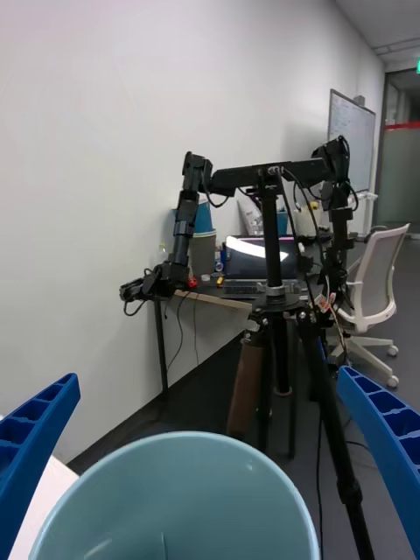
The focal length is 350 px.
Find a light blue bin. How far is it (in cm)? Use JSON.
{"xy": [175, 499], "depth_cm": 26.9}
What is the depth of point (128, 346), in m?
1.720
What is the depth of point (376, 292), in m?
2.075
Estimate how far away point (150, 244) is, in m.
1.748
